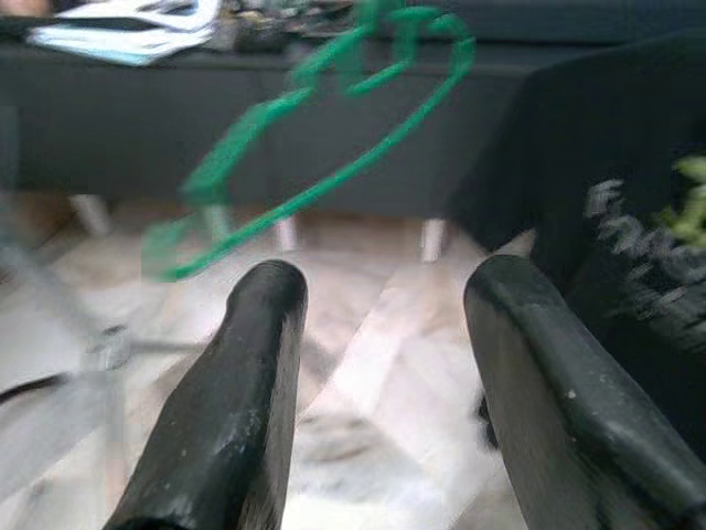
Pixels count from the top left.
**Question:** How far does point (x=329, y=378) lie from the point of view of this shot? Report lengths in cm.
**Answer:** 85.3cm

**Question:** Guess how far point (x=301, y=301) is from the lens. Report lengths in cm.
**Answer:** 9.9cm

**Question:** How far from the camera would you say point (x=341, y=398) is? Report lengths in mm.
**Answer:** 824mm

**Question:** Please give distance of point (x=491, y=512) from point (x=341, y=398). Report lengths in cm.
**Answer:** 30.9cm

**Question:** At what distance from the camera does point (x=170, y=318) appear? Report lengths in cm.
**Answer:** 93.7cm

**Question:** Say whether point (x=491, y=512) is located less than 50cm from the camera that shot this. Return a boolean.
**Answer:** False

